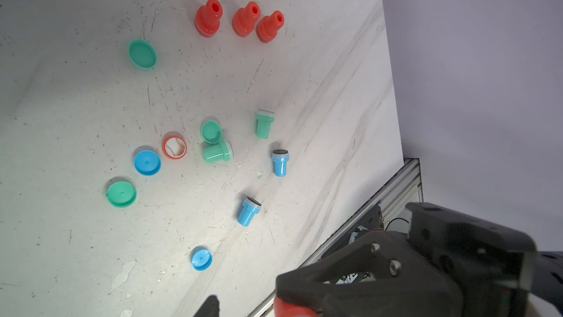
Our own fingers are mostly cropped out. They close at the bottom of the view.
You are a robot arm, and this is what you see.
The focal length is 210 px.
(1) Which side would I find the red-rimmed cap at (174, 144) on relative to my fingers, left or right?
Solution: Left!
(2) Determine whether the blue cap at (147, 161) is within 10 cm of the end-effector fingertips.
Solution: no
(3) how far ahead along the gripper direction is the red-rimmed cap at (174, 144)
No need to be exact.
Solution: 18 cm along the approach axis.
